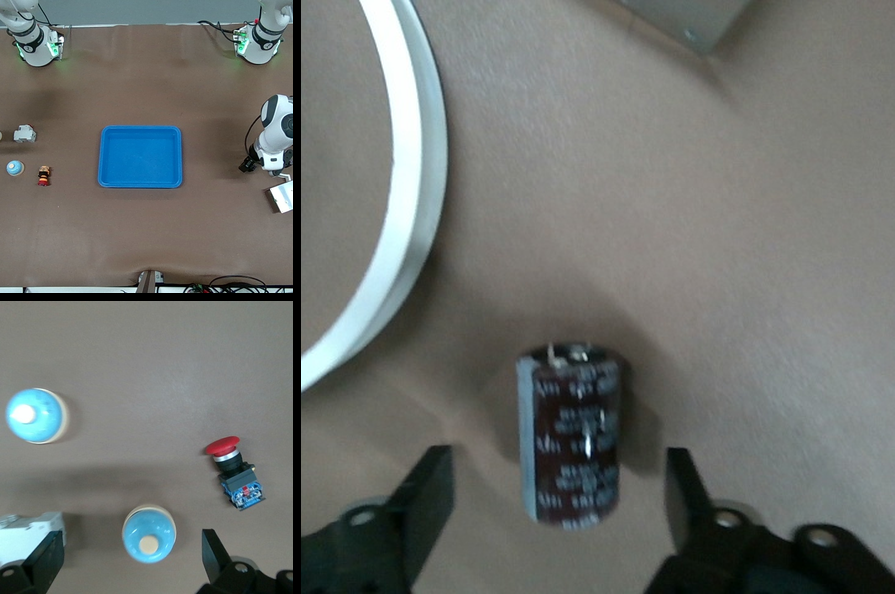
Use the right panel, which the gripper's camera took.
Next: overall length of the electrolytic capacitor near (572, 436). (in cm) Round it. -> Best guess, 5 cm.
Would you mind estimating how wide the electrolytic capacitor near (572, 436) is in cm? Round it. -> Approximately 3 cm.
